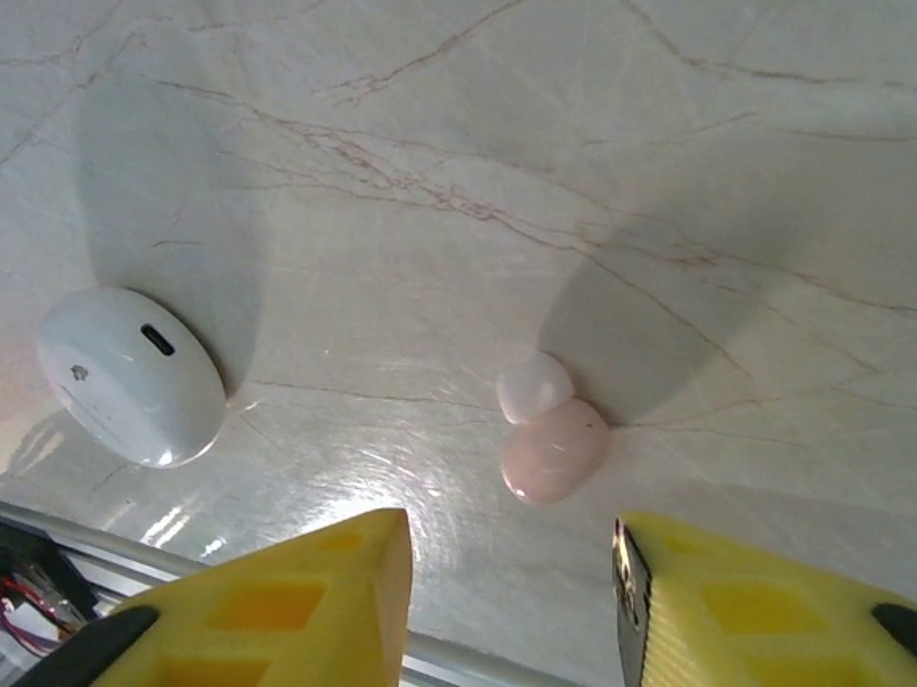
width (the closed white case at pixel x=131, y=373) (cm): 4.8
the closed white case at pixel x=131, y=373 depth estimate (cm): 14.0
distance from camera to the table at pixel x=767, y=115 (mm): 72
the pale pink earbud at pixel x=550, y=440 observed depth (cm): 10.5
